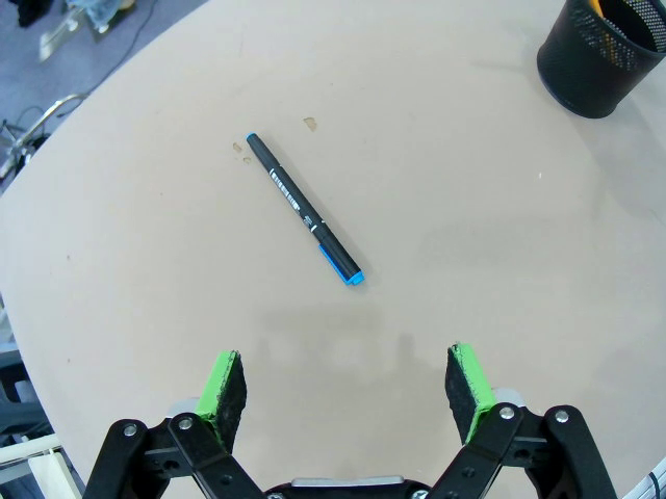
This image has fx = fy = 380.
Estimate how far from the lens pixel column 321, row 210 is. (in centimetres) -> 24.9
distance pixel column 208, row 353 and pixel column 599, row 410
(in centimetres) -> 28.0
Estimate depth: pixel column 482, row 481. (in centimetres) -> 6.6
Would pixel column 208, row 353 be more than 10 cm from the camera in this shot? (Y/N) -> Y
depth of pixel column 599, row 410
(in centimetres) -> 20.2
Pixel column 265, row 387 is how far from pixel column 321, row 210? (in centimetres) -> 12.3
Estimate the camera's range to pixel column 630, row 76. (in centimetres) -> 16.9
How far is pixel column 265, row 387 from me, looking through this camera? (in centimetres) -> 23.6
